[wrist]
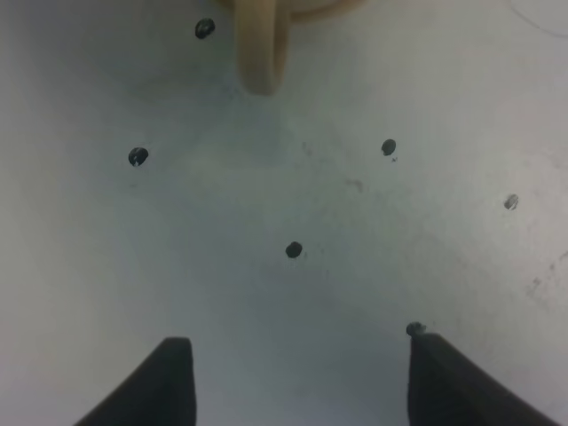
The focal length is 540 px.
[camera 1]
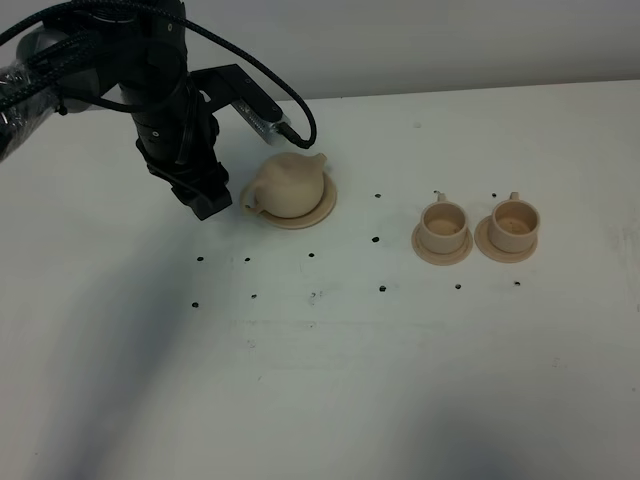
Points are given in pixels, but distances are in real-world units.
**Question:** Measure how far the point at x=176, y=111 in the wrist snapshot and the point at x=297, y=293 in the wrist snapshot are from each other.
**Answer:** 89mm

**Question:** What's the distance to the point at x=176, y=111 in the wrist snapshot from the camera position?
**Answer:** 211mm

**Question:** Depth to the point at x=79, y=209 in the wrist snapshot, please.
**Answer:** 212mm

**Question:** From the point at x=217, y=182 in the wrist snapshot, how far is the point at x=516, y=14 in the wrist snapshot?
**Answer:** 139mm

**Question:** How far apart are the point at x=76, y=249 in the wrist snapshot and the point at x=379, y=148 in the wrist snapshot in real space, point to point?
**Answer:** 128mm

